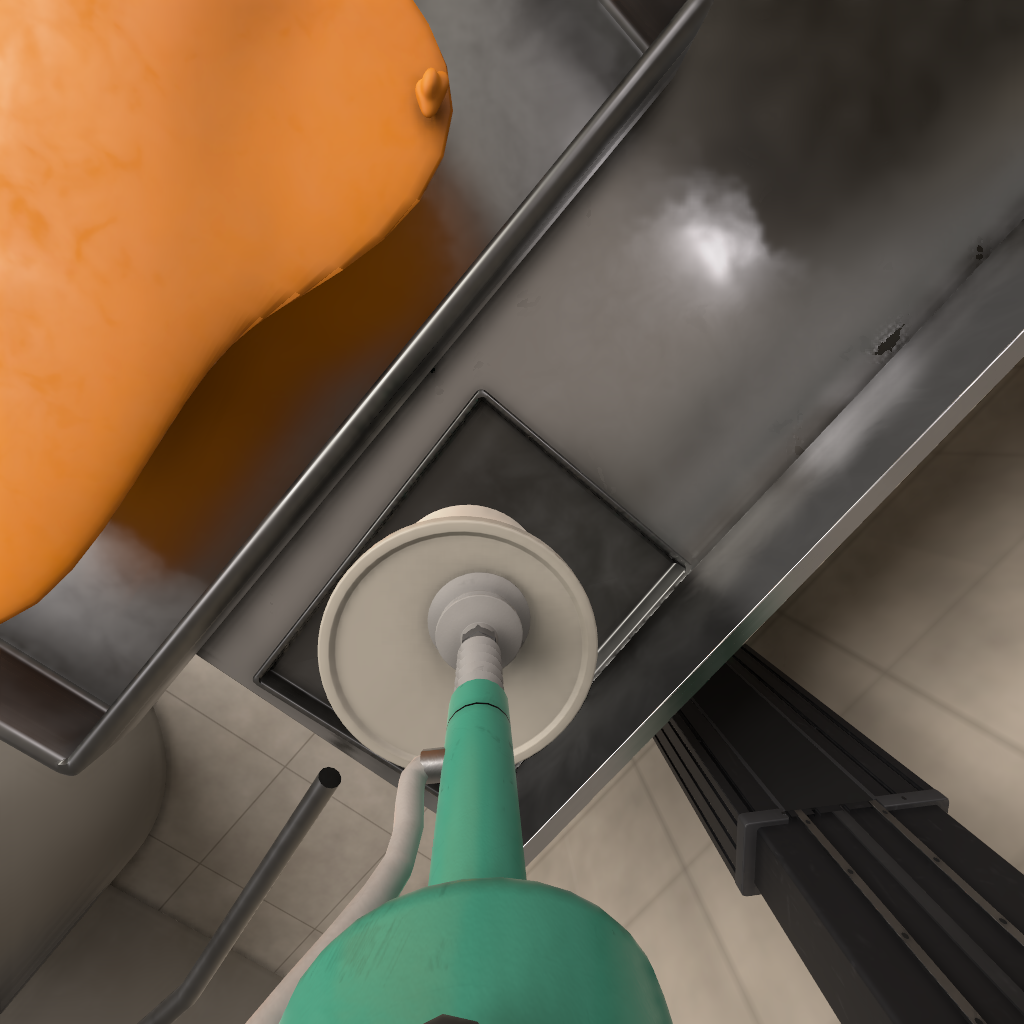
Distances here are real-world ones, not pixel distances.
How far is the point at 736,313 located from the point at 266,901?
90.69 inches

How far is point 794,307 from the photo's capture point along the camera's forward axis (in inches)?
18.45

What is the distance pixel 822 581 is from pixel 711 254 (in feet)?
3.375

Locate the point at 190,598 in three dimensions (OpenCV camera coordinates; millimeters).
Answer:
(-361, 97, 463)

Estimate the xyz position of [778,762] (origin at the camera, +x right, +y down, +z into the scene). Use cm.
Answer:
(39.3, 36.9, 60.7)

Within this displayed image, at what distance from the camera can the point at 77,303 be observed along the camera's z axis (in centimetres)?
31.3

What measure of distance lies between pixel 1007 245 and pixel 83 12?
2.834 ft

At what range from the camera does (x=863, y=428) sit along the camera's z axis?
444mm

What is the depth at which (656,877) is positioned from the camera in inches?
37.06

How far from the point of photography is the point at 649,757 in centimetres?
117.6

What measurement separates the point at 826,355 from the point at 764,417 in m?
0.098

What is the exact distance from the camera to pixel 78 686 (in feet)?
1.543

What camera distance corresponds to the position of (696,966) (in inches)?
30.59

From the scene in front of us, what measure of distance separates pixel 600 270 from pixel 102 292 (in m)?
0.439

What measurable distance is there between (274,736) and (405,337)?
1.550 metres

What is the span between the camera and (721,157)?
0.437 m

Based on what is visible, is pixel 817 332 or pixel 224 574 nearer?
pixel 224 574

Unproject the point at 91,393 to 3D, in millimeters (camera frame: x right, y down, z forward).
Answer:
(-334, -94, 327)

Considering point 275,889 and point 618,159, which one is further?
point 275,889

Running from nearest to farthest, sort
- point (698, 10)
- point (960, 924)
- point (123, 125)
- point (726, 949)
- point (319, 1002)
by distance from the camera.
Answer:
point (319, 1002) → point (123, 125) → point (698, 10) → point (960, 924) → point (726, 949)

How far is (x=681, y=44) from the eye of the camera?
0.355m

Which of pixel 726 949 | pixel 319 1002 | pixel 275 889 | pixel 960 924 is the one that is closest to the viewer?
pixel 319 1002

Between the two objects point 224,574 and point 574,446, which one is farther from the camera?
point 574,446
